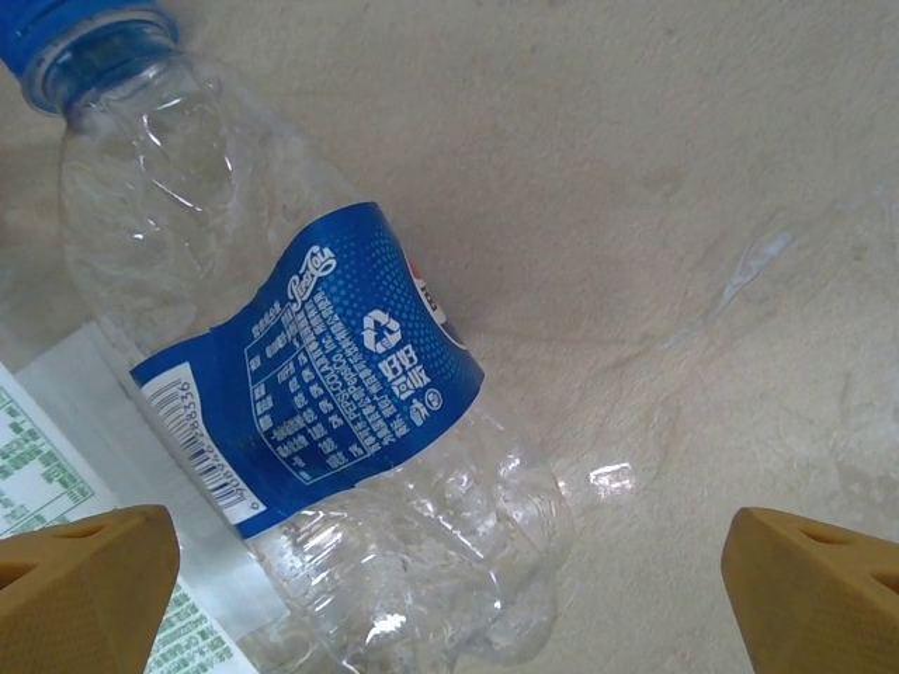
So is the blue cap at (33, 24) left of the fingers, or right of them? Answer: left
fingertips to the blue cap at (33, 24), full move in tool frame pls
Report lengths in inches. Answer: 2.9 in to the left; 3.0 in up; 1.6 in forward
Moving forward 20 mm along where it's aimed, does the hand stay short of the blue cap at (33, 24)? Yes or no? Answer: yes
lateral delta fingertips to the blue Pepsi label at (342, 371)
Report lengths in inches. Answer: 0.7 in to the left
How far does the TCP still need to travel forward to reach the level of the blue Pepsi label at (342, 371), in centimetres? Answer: 0.8 cm
